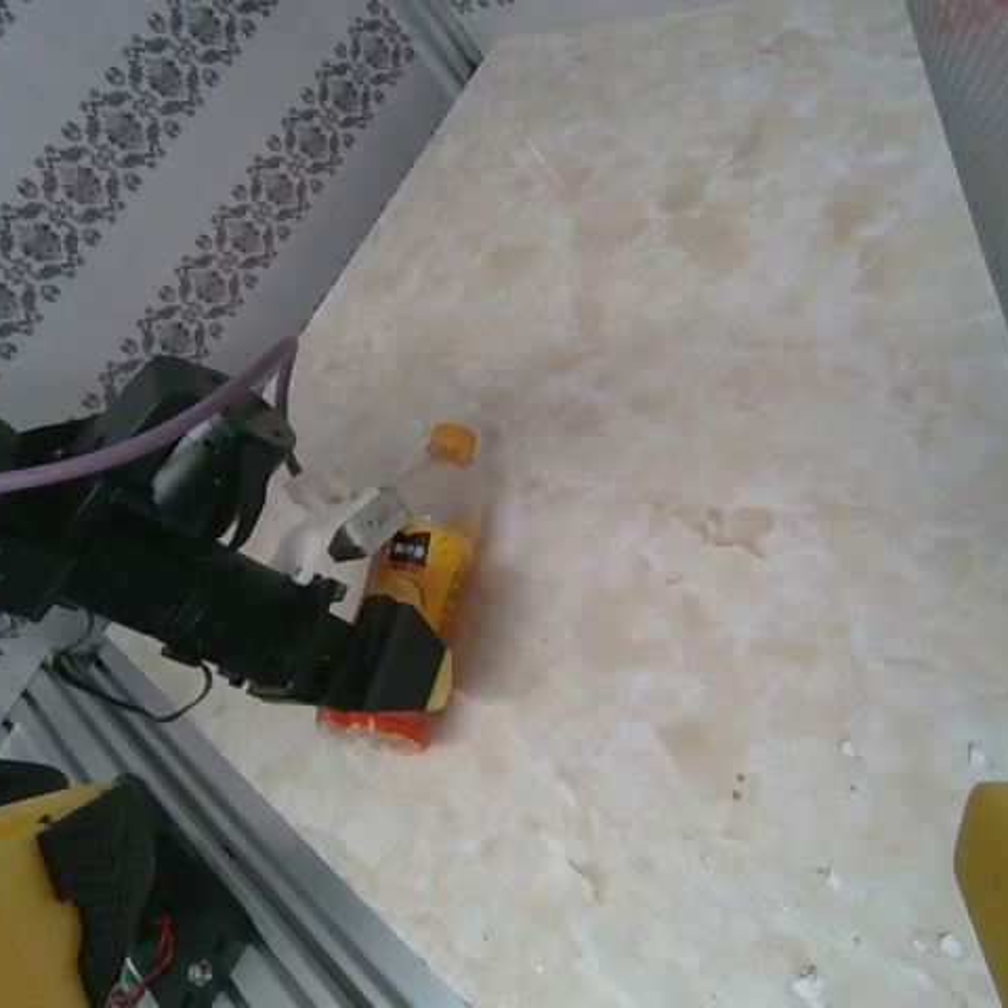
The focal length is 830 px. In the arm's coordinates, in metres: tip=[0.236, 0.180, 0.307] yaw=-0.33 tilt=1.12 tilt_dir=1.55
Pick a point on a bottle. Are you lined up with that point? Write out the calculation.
Bottle: at (425, 565)
Spot straight below the gripper: (961, 979)
Error right in the picture ≈ -0.229 m
Error up in the picture ≈ 0.217 m
Picture right, in the arm's axes = (cos(yaw), sin(yaw)) = (cos(-0.33), sin(-0.33)) = (0.946, -0.324)
Picture up, in the arm's axes = (-sin(yaw), cos(yaw)) = (0.324, 0.946)
Move = error right × picture right + error up × picture up = -0.229 × (0.946, -0.324) + 0.217 × (0.324, 0.946) = (-0.146, 0.279) m
Goal = tip + move = (0.236, 0.180) + (-0.146, 0.279) = (0.090, 0.459) m
Length of the move = √((-0.146)² + 0.279²) = 0.315 m
Lined up (within 0.02 m)? 0.315 ≥ 0.02, so no
